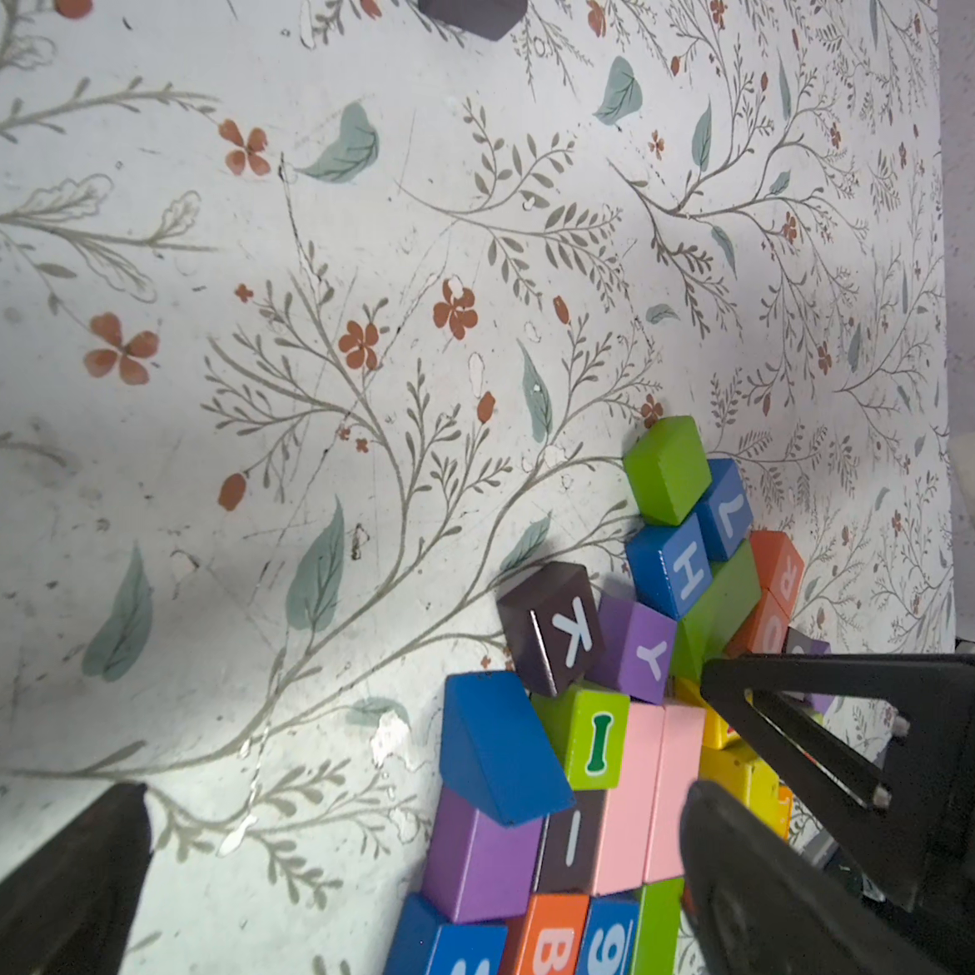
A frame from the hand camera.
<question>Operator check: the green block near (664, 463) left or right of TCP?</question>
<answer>right</answer>
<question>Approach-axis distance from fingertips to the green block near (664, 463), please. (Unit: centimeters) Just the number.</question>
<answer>13.5</answer>
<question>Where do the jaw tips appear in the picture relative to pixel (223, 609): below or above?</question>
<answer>below</answer>
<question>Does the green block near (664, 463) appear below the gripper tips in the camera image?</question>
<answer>no</answer>
